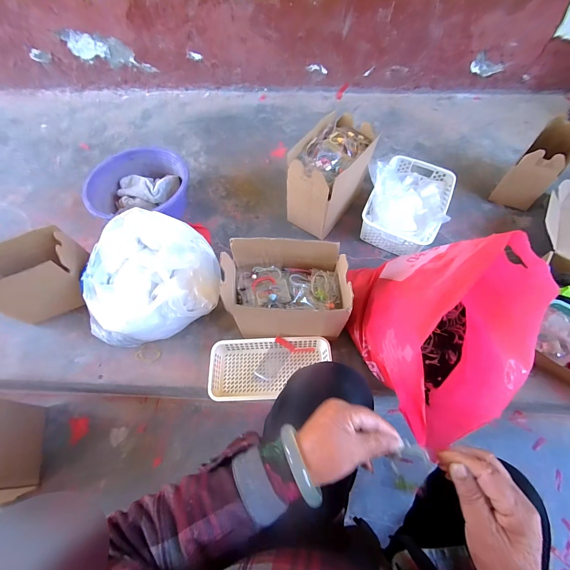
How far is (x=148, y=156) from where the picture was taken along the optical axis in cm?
90.5

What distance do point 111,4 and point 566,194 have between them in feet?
5.317

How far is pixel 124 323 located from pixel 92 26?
117.8cm

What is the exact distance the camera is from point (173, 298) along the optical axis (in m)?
0.618

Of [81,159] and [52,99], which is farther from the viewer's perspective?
[52,99]

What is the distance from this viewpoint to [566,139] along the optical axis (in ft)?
2.802

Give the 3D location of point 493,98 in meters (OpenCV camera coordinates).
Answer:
(0.868, -0.774, 1.197)

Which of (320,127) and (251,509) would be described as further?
(320,127)

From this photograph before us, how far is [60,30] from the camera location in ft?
3.465

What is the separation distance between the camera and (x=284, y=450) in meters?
0.284

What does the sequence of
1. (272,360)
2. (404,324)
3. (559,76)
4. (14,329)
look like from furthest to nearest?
1. (559,76)
2. (14,329)
3. (272,360)
4. (404,324)

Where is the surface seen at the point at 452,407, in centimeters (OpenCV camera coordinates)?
(30.2, 22.1, 51.9)

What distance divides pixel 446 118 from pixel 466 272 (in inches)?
40.02

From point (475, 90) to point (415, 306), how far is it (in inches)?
49.74

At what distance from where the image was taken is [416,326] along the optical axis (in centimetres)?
45.4

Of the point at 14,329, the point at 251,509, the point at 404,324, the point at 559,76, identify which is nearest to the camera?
the point at 251,509

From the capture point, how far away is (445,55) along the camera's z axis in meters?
1.112

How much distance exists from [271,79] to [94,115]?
740 mm

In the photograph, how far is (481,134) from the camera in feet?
3.630

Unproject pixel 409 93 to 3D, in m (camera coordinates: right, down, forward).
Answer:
(0.531, -0.814, 1.224)

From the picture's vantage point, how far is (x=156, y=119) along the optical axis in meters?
1.169

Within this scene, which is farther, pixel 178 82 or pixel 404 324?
pixel 178 82

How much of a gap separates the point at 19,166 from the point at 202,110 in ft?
2.257
